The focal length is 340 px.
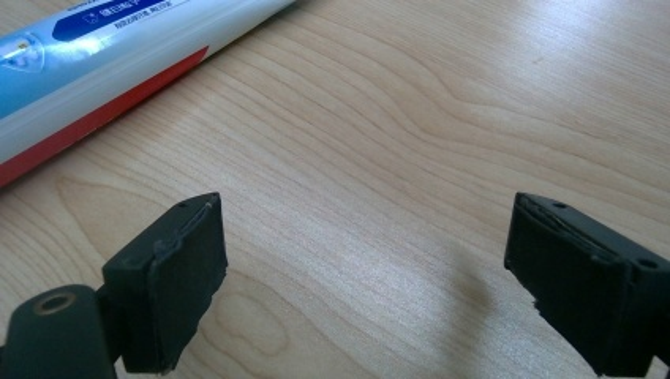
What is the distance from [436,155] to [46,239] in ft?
0.467

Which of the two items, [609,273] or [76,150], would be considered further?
[76,150]

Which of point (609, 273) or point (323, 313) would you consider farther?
point (323, 313)

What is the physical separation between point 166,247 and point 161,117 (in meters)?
0.094

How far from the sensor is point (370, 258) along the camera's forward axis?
115 millimetres

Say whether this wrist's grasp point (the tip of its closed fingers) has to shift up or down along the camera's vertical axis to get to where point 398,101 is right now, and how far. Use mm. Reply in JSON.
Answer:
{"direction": "up", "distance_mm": 44}

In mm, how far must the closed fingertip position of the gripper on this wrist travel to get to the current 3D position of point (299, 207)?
24

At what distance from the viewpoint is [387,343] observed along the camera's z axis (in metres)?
0.103

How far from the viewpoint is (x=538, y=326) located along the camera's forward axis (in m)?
0.106

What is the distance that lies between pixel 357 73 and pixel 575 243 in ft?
0.379

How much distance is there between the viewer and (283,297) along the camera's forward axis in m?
0.108

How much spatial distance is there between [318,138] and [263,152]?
0.89 inches

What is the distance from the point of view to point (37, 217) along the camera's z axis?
4.67 inches

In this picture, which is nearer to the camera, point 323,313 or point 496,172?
point 323,313

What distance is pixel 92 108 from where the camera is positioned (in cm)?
12.3

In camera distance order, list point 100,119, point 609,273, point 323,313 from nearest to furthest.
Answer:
1. point 609,273
2. point 323,313
3. point 100,119

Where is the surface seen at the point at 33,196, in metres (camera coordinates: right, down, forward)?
(-0.108, 0.003, 0.122)

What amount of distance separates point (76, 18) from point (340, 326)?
13.9 cm

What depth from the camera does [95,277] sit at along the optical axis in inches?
4.31

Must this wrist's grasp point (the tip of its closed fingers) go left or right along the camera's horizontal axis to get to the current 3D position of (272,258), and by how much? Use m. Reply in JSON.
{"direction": "left", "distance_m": 0.029}

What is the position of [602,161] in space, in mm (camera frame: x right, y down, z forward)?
(108, -11, 137)

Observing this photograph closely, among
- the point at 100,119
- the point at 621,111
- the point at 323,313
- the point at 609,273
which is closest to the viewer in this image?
the point at 609,273

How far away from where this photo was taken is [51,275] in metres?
0.109

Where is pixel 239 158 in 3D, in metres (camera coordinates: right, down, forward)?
(-0.037, -0.012, 0.133)

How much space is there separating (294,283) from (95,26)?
0.114 meters

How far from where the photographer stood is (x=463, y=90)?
0.153m

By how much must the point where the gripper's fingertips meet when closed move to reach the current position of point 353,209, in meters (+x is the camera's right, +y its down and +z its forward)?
(-0.002, 0.001, 0.011)
